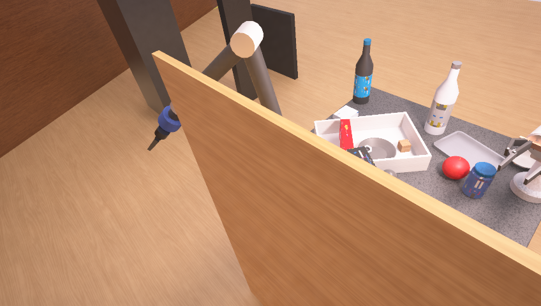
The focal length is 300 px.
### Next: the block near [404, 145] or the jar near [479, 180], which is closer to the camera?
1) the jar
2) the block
1

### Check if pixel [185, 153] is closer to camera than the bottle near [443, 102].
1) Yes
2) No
2

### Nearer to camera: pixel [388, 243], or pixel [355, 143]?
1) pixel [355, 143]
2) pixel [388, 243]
2

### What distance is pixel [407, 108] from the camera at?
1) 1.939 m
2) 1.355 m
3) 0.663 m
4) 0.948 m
2

